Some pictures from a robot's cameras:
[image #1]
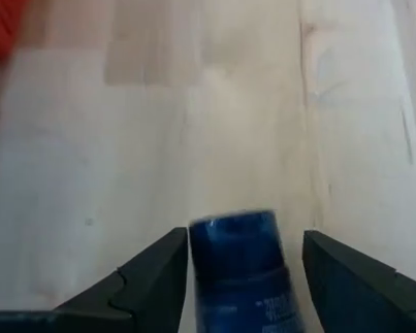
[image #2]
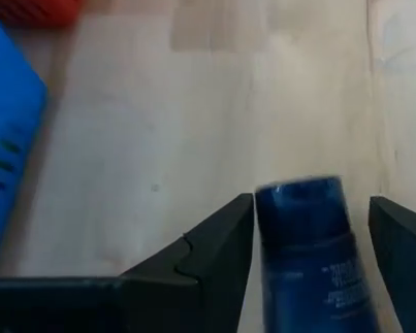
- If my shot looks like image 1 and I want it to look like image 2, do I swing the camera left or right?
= left
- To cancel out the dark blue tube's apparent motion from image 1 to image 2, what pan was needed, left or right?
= right
